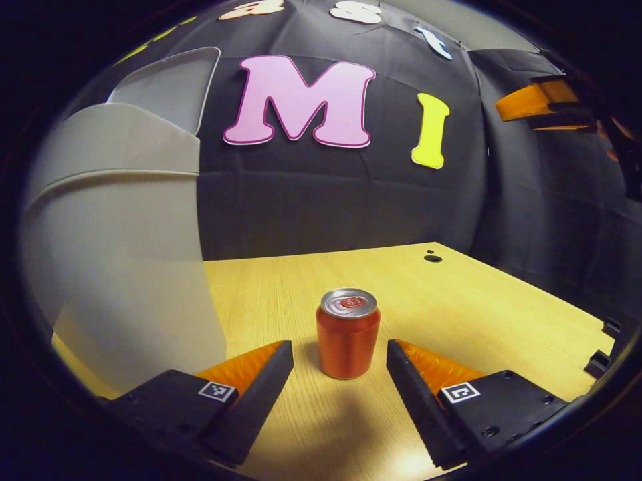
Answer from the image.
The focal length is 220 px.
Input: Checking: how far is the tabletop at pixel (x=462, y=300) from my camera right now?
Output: 14.3 inches
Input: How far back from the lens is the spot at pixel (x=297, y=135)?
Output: 17.6 inches
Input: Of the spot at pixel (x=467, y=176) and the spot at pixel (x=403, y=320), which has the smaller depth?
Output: The spot at pixel (x=403, y=320)
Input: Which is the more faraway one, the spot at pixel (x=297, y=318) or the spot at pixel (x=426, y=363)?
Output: The spot at pixel (x=297, y=318)
